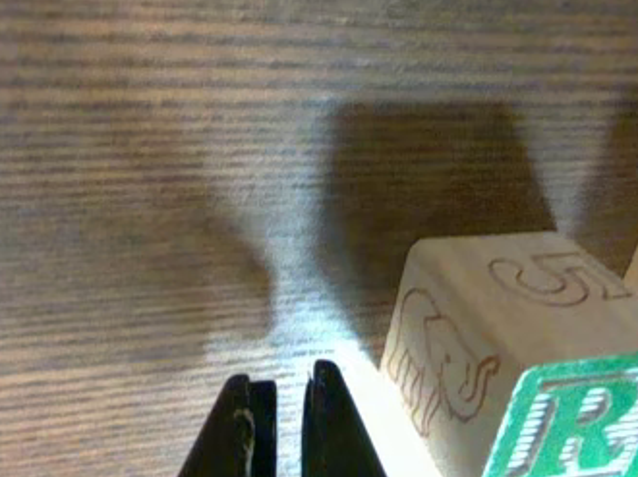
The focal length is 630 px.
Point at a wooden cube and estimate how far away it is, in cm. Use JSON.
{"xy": [538, 365], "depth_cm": 7.8}
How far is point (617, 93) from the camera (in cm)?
10.0
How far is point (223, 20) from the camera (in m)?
0.08
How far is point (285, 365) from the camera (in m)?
0.11
